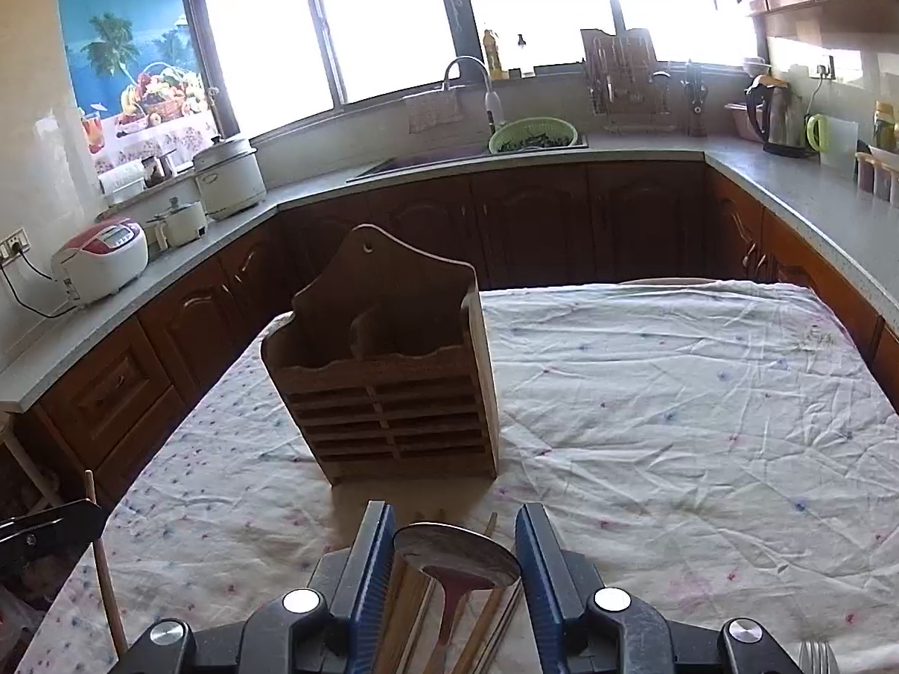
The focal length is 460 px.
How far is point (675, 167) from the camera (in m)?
1.074
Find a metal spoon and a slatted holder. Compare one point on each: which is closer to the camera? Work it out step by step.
Metal spoon: at (459, 555), depth ≈ 11.5 cm
Slatted holder: at (394, 369), depth ≈ 29.1 cm
Compare the depths: 11.5 < 29.1
Answer: metal spoon
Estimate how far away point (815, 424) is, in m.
0.296
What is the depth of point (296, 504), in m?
0.356
